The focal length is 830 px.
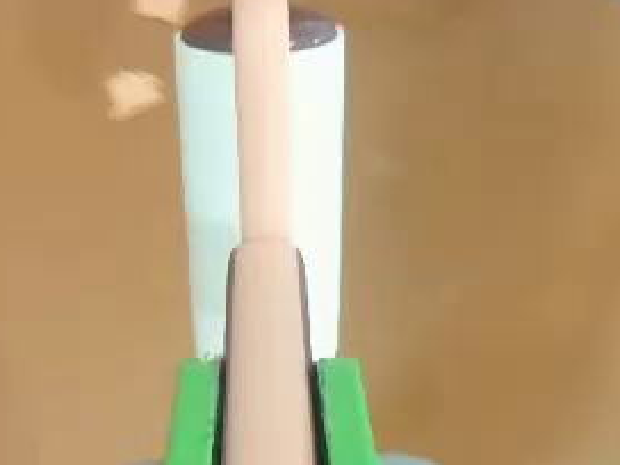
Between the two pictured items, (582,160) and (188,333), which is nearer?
(188,333)

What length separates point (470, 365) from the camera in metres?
0.66

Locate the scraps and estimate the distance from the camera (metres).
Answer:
(158, 1), 0.417 metres

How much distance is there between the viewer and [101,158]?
411mm

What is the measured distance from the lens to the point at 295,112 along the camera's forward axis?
6.84 inches

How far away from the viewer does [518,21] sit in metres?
0.63

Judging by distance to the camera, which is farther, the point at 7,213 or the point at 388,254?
the point at 388,254

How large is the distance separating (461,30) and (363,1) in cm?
10.5

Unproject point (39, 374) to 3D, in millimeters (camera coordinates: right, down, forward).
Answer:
(-139, 75, 409)

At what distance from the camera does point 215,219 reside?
0.19 m

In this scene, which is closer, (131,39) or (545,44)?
(131,39)

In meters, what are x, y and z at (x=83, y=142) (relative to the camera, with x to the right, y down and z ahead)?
(-0.114, -0.045, 0.403)

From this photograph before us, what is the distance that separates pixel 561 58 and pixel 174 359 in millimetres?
434

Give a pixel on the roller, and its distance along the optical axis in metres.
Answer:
[258, 153], 0.160 metres

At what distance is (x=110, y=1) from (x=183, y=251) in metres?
0.14

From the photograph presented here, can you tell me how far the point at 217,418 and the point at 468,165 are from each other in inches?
20.13

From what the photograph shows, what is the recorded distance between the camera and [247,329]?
14.4 centimetres

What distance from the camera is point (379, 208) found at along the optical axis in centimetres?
55.8

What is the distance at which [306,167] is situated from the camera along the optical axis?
0.18 metres
